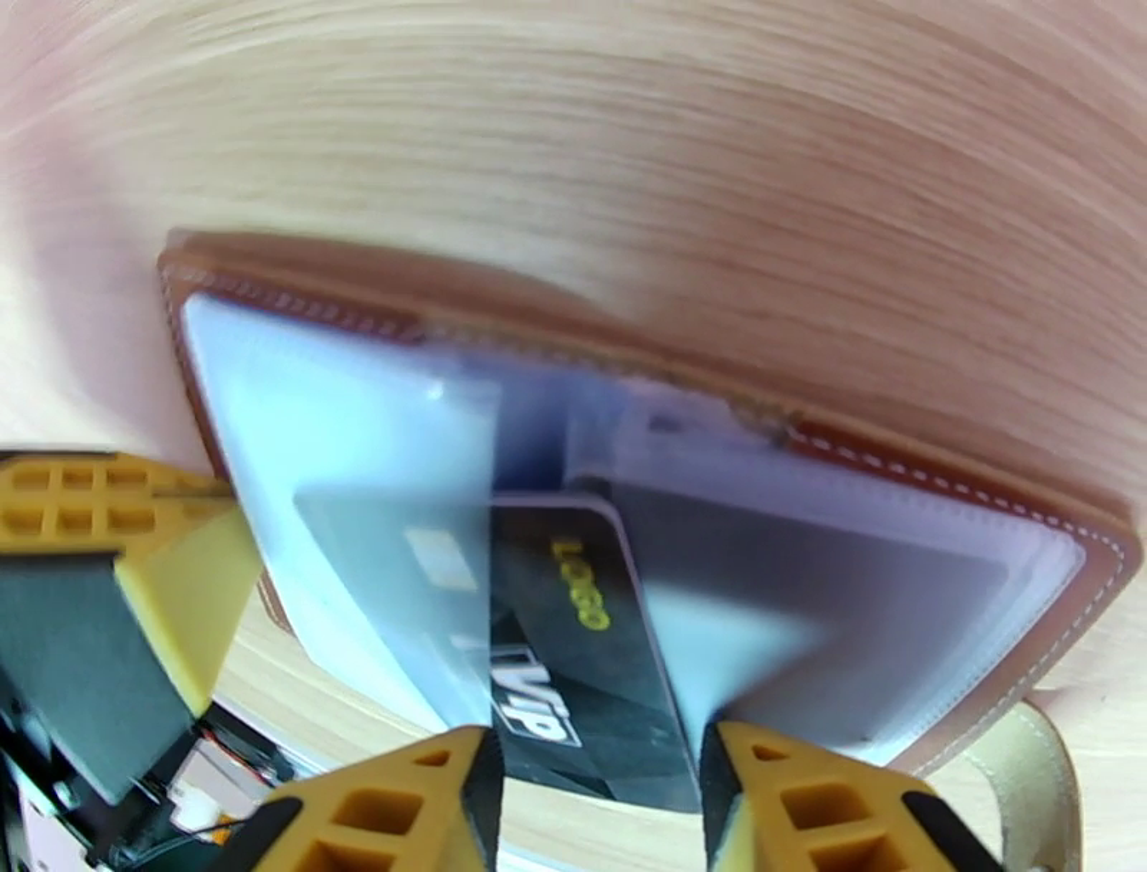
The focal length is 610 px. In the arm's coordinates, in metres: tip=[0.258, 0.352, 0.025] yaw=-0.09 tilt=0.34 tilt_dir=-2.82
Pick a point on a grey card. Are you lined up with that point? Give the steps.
Grey card: pixel (387, 558)
Spot straight below the gripper: (615, 724)
Error right in the picture ≈ -0.039 m
Error up in the picture ≈ 0.027 m
Picture right, in the arm's axes = (cos(yaw), sin(yaw)) = (cos(-0.09), sin(-0.09)) = (0.996, -0.090)
Picture up, in the arm's axes = (-sin(yaw), cos(yaw)) = (0.090, 0.996)
Move = error right × picture right + error up × picture up = -0.039 × (0.996, -0.090) + 0.027 × (0.090, 0.996) = (-0.036, 0.030) m
New position = tip + move = (0.258, 0.352) + (-0.036, 0.030) = (0.222, 0.382) m
Distance to move = √((-0.036)² + 0.030²) = 0.047 m
Lined up (within 0.02 m)? 0.047 ≥ 0.02, so no
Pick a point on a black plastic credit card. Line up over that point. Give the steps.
Black plastic credit card: pixel (574, 674)
Spot straight below the gripper: (615, 724)
Error right in the picture ≈ -0.007 m
Error up in the picture ≈ 0.012 m
Picture right, in the arm's axes = (cos(yaw), sin(yaw)) = (cos(-0.09), sin(-0.09)) = (0.996, -0.090)
Picture up, in the arm's axes = (-sin(yaw), cos(yaw)) = (0.090, 0.996)
Move = error right × picture right + error up × picture up = -0.007 × (0.996, -0.090) + 0.012 × (0.090, 0.996) = (-0.006, 0.013) m
New position = tip + move = (0.258, 0.352) + (-0.006, 0.013) = (0.252, 0.365) m
Distance to move = √((-0.006)² + 0.013²) = 0.014 m
Already lined up (within 0.02 m)? 0.014 < 0.02, so yes
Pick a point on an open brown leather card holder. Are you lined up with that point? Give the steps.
Open brown leather card holder: pixel (934, 466)
Spot straight below the gripper: (615, 724)
Error right in the picture ≈ 0.034 m
Error up in the picture ≈ 0.054 m
Picture right, in the arm's axes = (cos(yaw), sin(yaw)) = (cos(-0.09), sin(-0.09)) = (0.996, -0.090)
Picture up, in the arm's axes = (-sin(yaw), cos(yaw)) = (0.090, 0.996)
Move = error right × picture right + error up × picture up = 0.034 × (0.996, -0.090) + 0.054 × (0.090, 0.996) = (0.039, 0.051) m
New position = tip + move = (0.258, 0.352) + (0.039, 0.051) = (0.297, 0.403) m
Distance to move = √(0.039² + 0.051²) = 0.064 m
Lined up (within 0.02 m)? 0.064 ≥ 0.02, so no
